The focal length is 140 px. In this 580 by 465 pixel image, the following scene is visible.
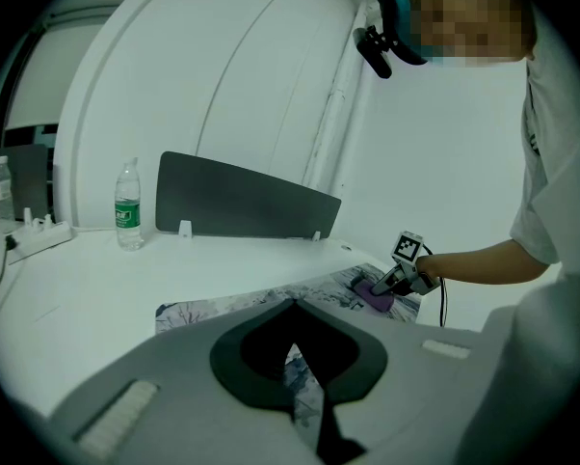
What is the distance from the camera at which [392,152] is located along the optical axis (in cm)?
71.6

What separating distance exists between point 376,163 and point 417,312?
0.848 m

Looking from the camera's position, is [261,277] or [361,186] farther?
[361,186]

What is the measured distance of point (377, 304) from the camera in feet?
1.125

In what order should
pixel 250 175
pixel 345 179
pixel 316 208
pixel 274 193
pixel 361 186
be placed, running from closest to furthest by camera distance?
1. pixel 250 175
2. pixel 274 193
3. pixel 316 208
4. pixel 345 179
5. pixel 361 186

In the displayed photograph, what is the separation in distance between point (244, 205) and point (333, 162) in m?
0.619

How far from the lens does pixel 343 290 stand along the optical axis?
0.396 m

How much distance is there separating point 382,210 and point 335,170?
1.245 ft

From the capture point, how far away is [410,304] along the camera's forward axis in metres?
0.390

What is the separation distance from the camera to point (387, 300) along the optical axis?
334mm

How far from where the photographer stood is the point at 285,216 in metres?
0.608

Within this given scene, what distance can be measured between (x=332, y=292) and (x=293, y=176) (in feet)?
1.857

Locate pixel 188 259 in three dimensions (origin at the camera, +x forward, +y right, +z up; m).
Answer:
(0.326, -0.260, -0.071)

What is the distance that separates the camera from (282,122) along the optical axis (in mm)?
551

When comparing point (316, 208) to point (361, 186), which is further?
point (361, 186)

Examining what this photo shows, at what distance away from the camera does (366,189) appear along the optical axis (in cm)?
85.3

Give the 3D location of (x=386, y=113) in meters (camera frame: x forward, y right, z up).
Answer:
(0.697, 0.651, 0.806)

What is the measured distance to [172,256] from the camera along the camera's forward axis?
31.5cm

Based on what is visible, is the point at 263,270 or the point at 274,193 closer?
the point at 263,270

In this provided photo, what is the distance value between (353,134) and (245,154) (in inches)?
25.20

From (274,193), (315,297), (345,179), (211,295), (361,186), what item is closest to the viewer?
(211,295)

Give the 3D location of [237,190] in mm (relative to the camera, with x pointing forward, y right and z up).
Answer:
(455, -174, 139)

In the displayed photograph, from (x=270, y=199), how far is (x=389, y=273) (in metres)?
0.458
